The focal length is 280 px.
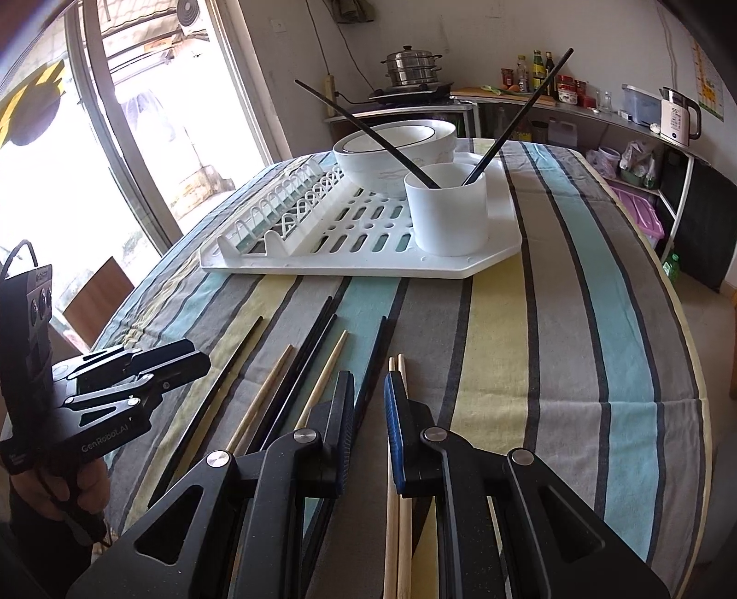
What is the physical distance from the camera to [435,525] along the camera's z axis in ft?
0.363

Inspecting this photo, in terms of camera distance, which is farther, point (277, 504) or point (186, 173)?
point (186, 173)

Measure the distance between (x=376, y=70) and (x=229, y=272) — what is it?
1673mm

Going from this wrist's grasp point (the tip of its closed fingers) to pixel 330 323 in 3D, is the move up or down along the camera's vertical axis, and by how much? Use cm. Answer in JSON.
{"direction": "up", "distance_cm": 2.6}

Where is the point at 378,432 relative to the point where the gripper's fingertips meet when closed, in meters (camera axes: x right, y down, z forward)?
(0.006, 0.035, 0.025)

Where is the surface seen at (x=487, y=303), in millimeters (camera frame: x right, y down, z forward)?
(90, -4, 199)

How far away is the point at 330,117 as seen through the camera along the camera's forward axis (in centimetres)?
118.3

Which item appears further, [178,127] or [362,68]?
[178,127]

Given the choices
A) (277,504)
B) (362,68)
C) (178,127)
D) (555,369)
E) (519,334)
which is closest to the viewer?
(277,504)

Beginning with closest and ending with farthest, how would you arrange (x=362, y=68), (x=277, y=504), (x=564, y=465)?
(x=277, y=504) → (x=564, y=465) → (x=362, y=68)

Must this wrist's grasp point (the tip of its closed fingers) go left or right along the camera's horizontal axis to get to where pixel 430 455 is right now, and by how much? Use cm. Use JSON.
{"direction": "right", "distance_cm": 1.7}

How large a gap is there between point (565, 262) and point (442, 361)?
0.152 metres

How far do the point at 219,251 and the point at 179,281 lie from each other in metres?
0.080

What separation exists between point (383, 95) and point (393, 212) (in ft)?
3.676

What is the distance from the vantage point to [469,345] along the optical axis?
17.9 centimetres

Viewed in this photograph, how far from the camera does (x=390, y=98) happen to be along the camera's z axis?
100.5 cm

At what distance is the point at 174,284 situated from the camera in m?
0.342

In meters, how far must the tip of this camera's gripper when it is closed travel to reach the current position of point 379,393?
0.045

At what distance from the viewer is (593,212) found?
0.800 ft

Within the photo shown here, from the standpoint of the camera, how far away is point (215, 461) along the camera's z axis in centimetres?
6.2

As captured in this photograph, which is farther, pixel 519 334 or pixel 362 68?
pixel 362 68

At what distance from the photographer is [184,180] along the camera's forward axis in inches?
112.06

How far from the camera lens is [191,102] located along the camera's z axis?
5.890 ft

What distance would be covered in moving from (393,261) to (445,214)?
6.1cm

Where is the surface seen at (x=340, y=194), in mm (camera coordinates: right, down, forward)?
(-36, -159, 371)

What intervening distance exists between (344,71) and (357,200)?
1.409 metres

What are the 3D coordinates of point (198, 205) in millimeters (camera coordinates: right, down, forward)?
(-2244, -1391, 3131)
